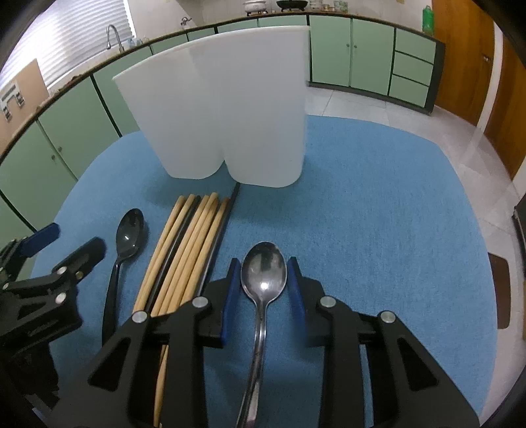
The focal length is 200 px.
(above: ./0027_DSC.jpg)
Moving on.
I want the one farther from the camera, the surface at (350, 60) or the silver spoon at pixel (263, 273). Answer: The surface at (350, 60)
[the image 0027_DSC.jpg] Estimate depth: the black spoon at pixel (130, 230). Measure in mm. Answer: 139 mm
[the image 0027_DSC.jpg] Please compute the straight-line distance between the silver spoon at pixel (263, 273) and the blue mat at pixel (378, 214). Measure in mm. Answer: 104 mm
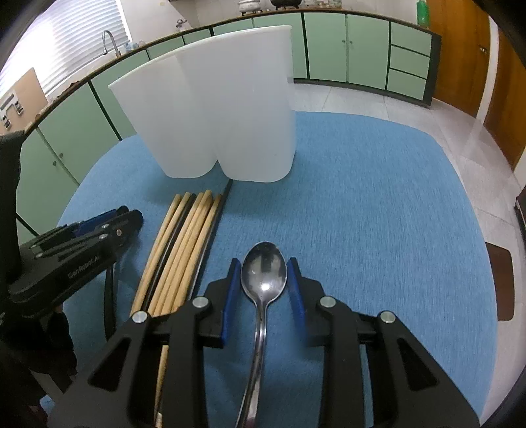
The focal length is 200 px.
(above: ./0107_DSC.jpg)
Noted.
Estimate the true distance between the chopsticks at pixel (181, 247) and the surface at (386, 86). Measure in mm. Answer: 1964 mm
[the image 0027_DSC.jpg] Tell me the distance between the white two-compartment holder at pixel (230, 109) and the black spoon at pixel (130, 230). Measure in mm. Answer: 122 mm
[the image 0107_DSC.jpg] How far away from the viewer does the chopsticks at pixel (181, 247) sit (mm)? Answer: 146 mm
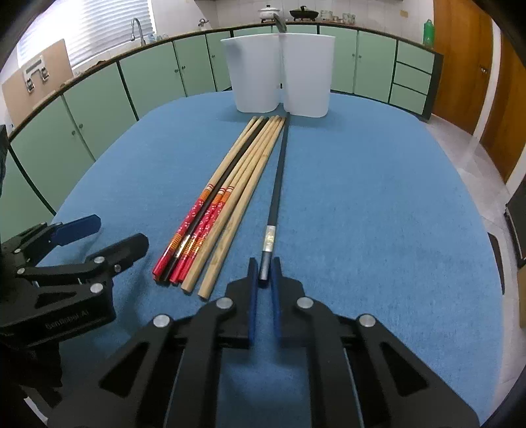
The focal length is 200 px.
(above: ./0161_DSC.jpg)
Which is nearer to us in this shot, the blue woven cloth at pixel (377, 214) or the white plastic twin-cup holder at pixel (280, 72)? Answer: The blue woven cloth
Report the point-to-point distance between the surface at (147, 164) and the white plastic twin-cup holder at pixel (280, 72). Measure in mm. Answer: 214 mm
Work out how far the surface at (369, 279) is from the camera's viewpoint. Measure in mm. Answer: 116 mm
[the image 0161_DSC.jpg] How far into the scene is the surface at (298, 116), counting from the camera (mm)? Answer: 262 mm
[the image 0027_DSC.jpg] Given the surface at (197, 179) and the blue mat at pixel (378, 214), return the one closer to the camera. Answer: The blue mat at pixel (378, 214)
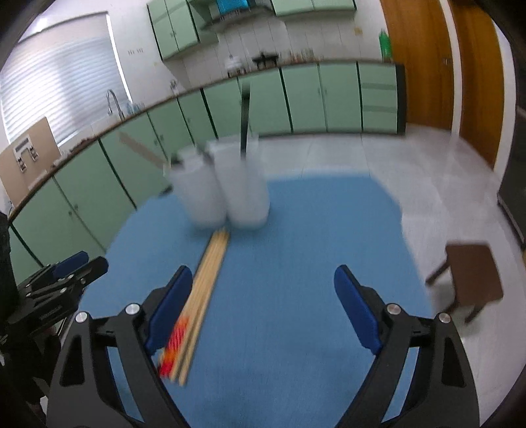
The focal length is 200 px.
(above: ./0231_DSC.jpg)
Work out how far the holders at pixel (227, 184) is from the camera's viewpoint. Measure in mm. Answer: 279 mm
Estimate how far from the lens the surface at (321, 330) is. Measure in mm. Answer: 174 mm
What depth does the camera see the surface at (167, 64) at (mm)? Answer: 1859 mm
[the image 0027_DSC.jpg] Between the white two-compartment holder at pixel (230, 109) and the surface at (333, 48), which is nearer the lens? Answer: The white two-compartment holder at pixel (230, 109)
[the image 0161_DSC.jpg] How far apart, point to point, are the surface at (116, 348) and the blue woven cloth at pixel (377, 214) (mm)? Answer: 229 mm
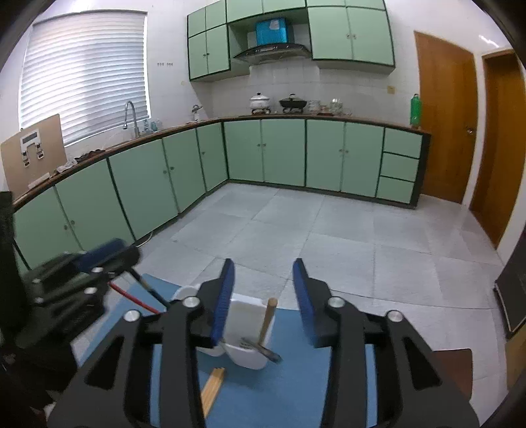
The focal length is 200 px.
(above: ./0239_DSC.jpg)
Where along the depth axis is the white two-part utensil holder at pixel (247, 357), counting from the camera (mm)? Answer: 237 mm
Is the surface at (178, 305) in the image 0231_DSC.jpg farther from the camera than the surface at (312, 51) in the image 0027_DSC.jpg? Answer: No
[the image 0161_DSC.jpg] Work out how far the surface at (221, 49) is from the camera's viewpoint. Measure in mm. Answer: 1478 mm
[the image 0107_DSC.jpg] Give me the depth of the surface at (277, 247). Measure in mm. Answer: 140 mm
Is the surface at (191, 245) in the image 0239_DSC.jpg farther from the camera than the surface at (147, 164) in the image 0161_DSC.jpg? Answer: Yes
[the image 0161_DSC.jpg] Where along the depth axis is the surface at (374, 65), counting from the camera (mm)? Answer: 1232 mm
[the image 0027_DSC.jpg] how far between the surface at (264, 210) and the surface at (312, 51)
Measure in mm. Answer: 1864 mm
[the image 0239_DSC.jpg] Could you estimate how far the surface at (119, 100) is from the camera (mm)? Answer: 1305 mm
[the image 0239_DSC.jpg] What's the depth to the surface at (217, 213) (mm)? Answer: 1762 mm
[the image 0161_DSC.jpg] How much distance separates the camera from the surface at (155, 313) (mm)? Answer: 111 mm
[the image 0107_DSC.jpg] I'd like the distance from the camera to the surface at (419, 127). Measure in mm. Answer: 1018 mm
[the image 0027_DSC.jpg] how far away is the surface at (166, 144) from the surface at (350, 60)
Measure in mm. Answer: 1830 mm
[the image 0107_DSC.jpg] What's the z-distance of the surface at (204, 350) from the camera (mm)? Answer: 104 mm
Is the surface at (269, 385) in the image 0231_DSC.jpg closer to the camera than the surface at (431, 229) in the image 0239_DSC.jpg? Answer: Yes
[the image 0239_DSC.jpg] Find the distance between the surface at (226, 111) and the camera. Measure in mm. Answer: 2473 mm
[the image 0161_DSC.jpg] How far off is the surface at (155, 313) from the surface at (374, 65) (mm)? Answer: 2091 mm
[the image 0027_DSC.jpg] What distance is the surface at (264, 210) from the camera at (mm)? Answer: 160 mm
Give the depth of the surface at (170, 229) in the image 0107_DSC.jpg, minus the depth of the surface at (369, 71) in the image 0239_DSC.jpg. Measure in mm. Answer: -1327 mm
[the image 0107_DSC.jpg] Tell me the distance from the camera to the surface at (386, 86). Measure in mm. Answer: 1254 mm
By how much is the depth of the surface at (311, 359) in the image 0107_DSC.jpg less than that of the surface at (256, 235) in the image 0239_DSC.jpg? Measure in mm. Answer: 1361 mm
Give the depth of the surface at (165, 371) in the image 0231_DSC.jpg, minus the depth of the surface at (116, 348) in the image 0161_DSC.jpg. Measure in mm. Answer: 64 mm
